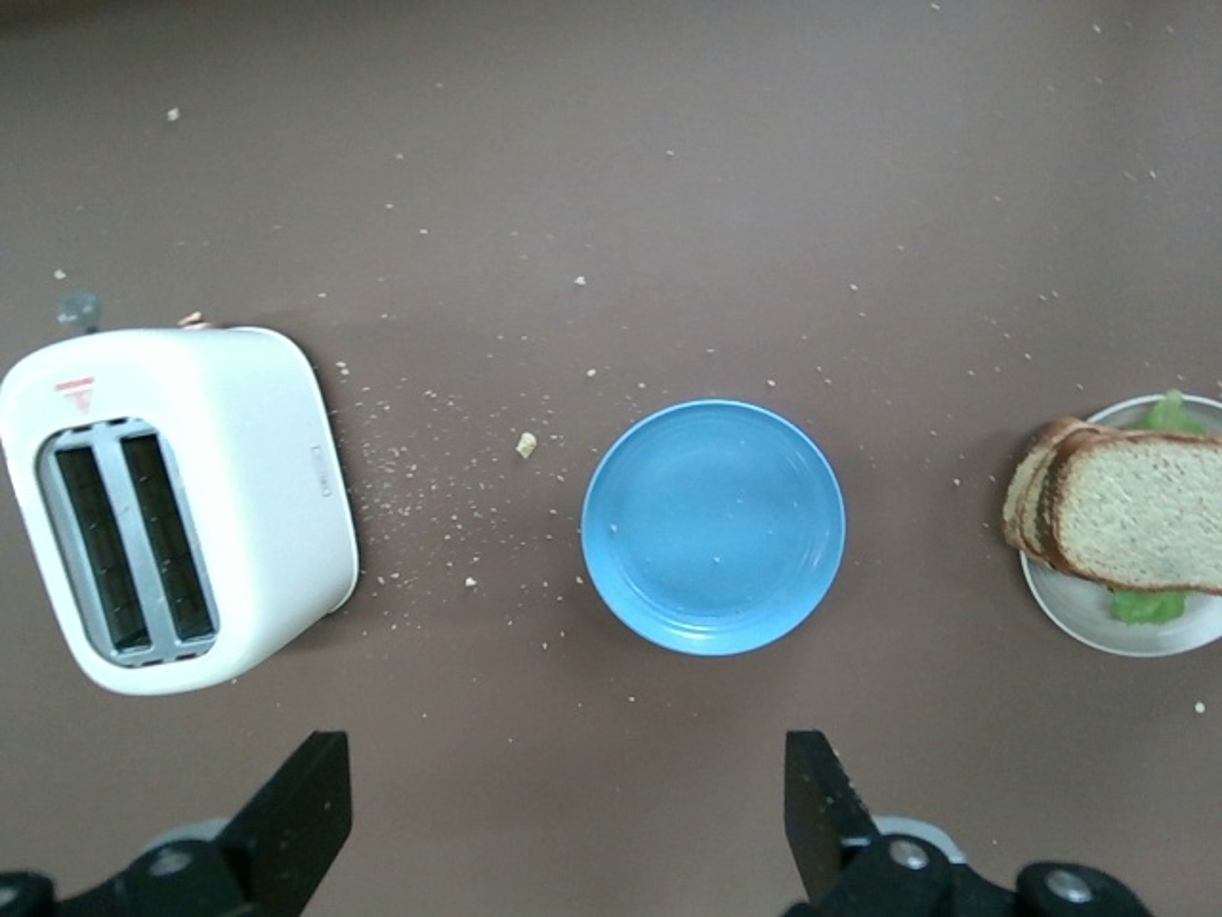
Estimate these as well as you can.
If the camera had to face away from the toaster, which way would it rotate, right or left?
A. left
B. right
B
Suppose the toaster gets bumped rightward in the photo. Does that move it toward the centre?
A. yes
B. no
A
